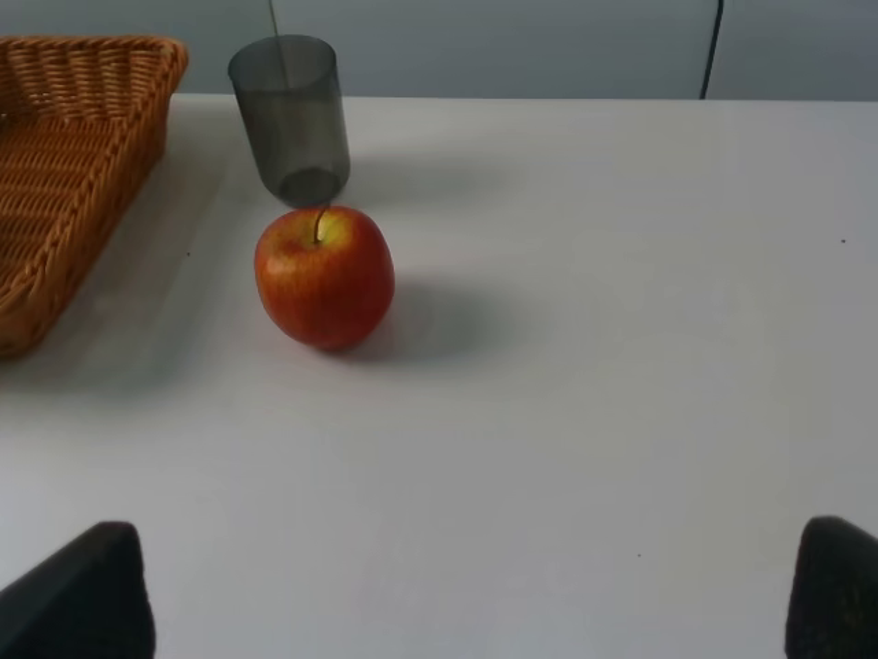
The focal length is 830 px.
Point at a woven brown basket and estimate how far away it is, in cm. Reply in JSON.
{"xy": [84, 102], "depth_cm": 64.0}
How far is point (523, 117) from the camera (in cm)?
64.0
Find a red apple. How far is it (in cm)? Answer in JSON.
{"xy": [324, 267], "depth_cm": 45.0}
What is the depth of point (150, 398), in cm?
47.7
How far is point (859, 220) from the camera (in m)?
0.55
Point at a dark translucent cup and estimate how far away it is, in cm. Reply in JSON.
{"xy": [284, 76], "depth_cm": 55.8}
